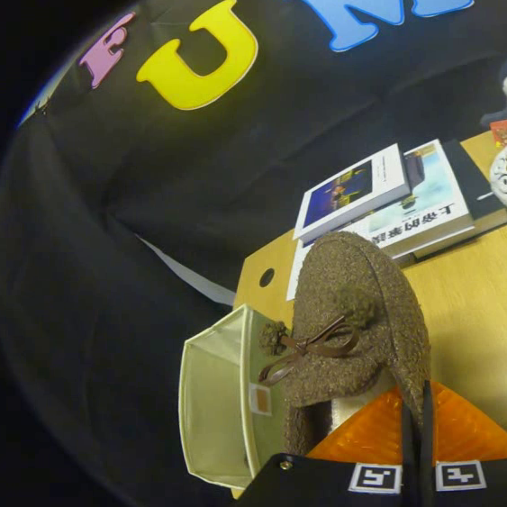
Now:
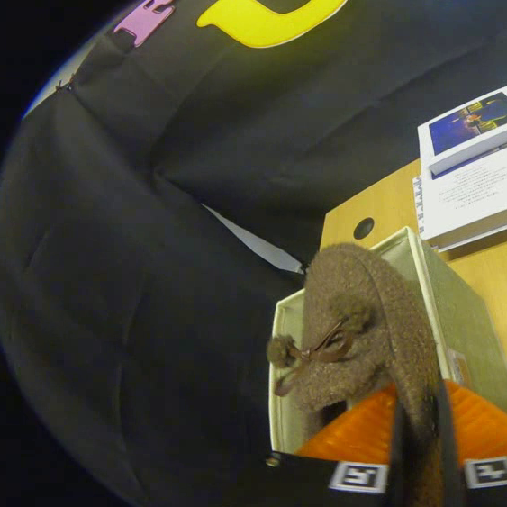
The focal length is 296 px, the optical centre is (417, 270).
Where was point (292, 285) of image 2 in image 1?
[218, 314]
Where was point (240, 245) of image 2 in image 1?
[179, 280]
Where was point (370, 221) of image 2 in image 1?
[271, 272]
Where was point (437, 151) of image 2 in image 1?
[305, 223]
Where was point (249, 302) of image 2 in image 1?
[185, 331]
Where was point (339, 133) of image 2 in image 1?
[251, 190]
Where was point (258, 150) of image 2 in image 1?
[189, 201]
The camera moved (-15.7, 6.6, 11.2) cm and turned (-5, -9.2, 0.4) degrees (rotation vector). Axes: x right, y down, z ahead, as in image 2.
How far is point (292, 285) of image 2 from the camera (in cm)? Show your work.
Same point in image 1: (218, 314)
Lens distortion: too large to triangulate
Depth by eye ≈ 98.8 cm
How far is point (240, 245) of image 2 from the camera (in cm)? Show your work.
Same point in image 1: (179, 280)
Lens distortion: too large to triangulate
Depth by eye ≈ 83.6 cm
